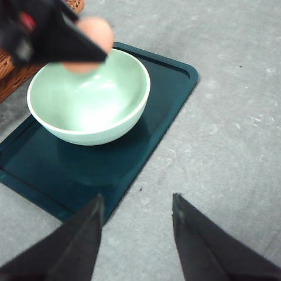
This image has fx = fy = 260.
(1) Does the gap between the lens and the tray located at <143, 152> exceed 73 cm?
Solution: No
(2) In three-dimensional space, how far apart are the tray located at <143, 152> and the bowl located at <91, 99>? Round it.
Solution: 10 cm
(3) Tell which is farther away: the surface at <225, 111> or the egg located at <98, 31>.
Solution: The surface at <225, 111>
(4) If you measured from the camera, would the surface at <80, 65> or the bowl located at <91, 99> be closer?
Solution: The surface at <80, 65>
(5) What's the straight distance from the egg located at <98, 31> over to the surface at <225, 111>? Round it.
Solution: 19 cm
(6) What's nearer the camera in this picture, the surface at <27, 243> or the surface at <69, 253>?
Solution: The surface at <69, 253>
(7) Estimate the distance from the camera to the surface at <172, 101>. Round it.
Solution: 35 cm
